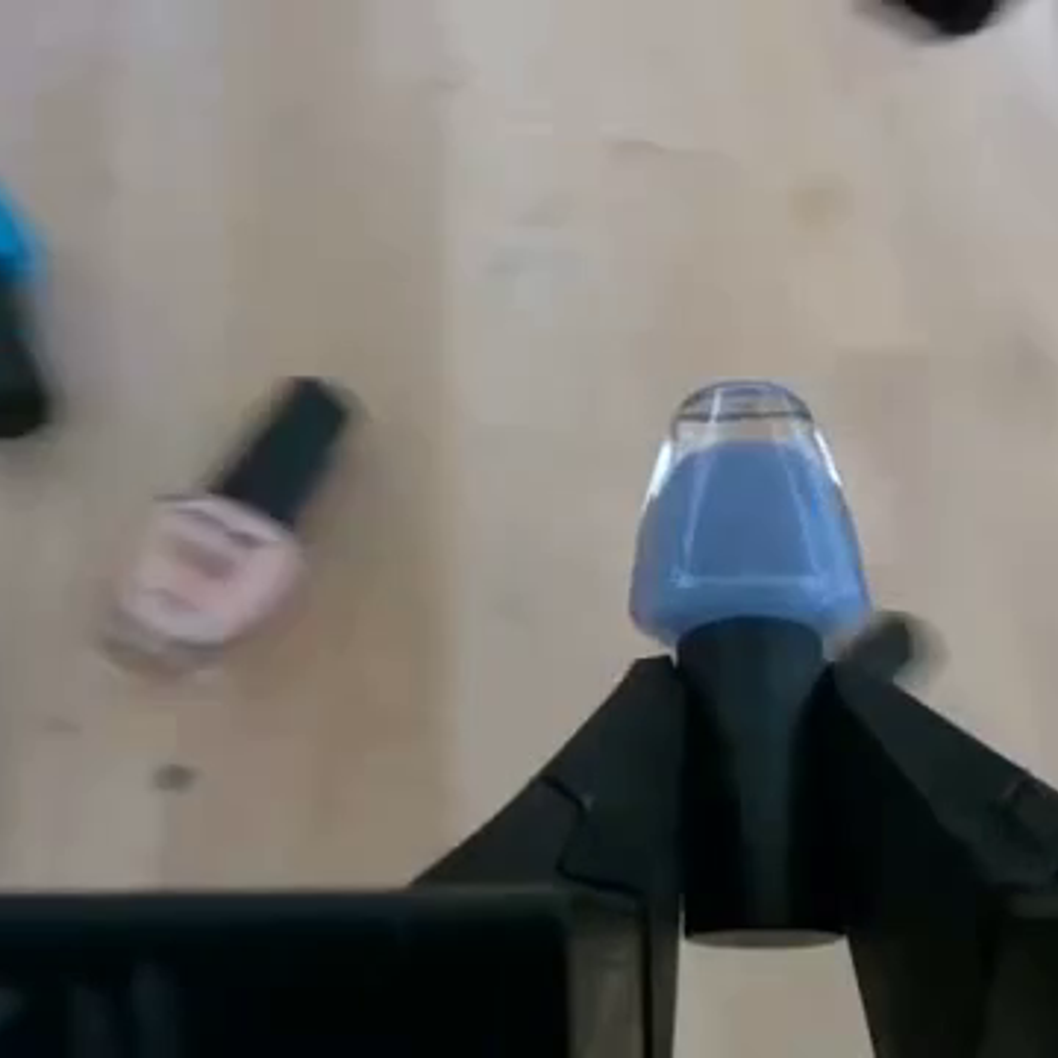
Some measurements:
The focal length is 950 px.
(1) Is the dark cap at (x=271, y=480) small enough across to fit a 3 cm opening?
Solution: Yes.
